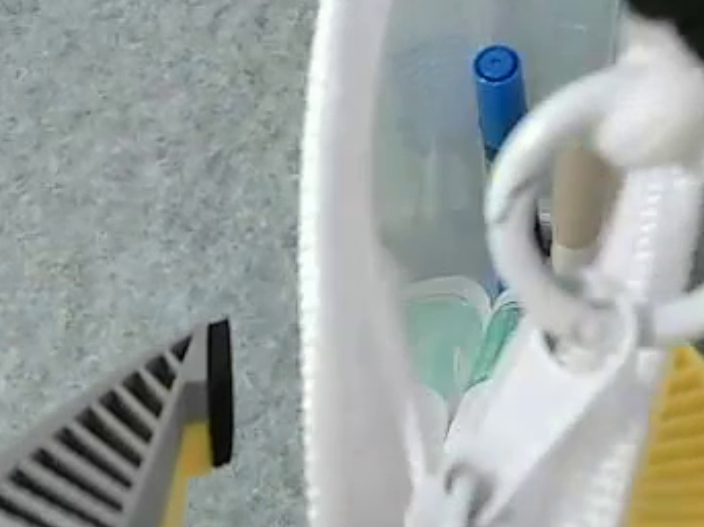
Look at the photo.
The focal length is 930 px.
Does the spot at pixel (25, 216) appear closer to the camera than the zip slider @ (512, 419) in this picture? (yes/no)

no

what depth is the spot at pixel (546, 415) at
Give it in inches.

It's roughly 4.5 in from the lens.

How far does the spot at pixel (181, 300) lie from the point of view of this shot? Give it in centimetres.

The depth is 33.1 cm.

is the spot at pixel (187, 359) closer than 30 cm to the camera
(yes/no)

yes

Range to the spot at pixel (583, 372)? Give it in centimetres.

It's roughly 11.4 cm from the lens.

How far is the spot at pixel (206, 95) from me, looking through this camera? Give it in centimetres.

Maybe 35.1 cm.

